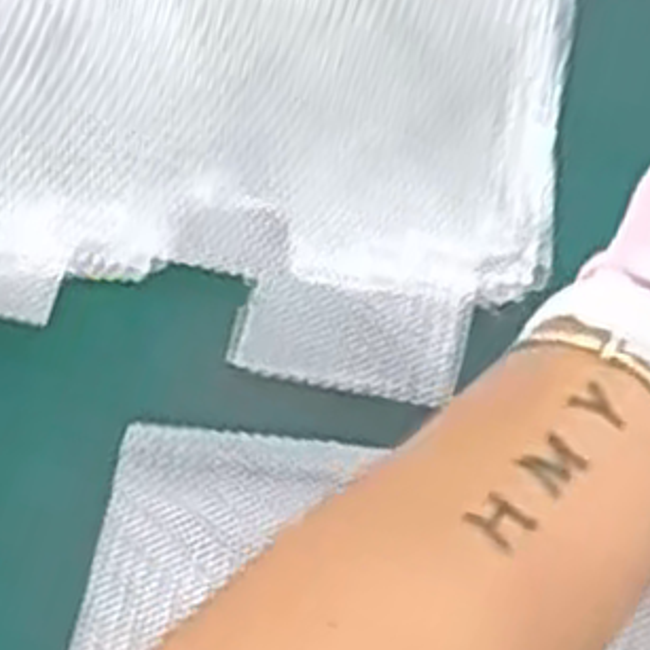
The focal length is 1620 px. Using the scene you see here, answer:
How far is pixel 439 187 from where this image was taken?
0.67m

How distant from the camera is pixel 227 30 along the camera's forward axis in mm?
720

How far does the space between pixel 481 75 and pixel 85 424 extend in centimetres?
22.4

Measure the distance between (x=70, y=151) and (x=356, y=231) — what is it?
0.13m

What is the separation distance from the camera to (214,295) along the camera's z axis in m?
0.69

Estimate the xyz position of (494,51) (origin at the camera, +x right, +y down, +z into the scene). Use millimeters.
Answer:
(72, -117, 703)

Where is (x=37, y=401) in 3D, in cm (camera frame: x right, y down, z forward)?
(-11.8, 3.1, 65.8)

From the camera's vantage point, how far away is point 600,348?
43.8cm

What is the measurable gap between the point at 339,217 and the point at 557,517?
11.22 inches

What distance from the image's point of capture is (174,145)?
68.8cm

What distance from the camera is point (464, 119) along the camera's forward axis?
686 mm

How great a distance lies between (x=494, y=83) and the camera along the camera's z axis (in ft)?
2.28

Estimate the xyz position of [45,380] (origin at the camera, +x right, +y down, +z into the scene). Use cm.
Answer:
(-11.6, 2.3, 66.5)

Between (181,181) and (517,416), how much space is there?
0.29 m

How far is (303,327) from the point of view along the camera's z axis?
24.73 inches

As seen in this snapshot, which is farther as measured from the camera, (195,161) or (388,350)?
(195,161)

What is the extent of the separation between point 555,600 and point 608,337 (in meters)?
0.08

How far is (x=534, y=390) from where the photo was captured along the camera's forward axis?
0.42 m
